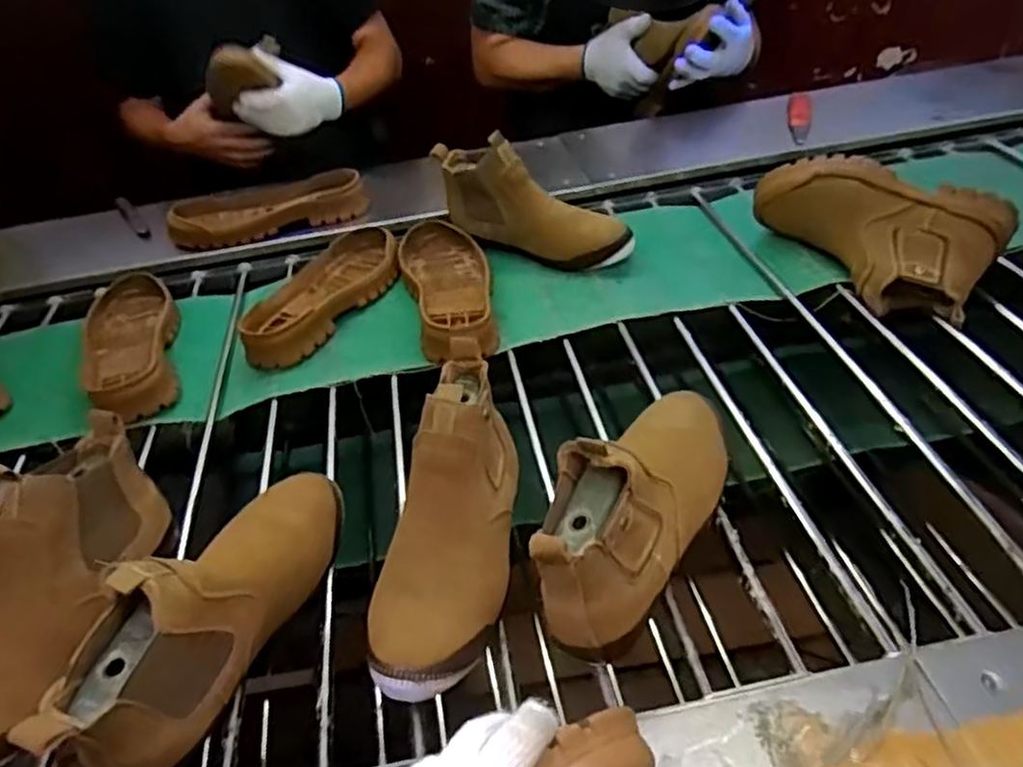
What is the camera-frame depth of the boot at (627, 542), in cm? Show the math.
Edge pixels: (698, 393), (548, 634)
Physical size across the line of sight ≈ 22.6 cm
Apparent size = √((698 − 548)² + (634 − 393)²) = 284 px
Focal length ≈ 720 px
Depth = focal length × physical size ÷ apparent size = 720 × 22.6 ÷ 284 = 57.3 cm
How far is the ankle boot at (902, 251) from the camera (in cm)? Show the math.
Edge pixels: (754, 189), (997, 259)
Physical size across the line of sight ≈ 31.0 cm
Apparent size = √((997 − 754)² + (259 − 189)²) = 253 px
Depth = focal length × physical size ÷ apparent size = 720 × 31.0 ÷ 253 = 88.2 cm
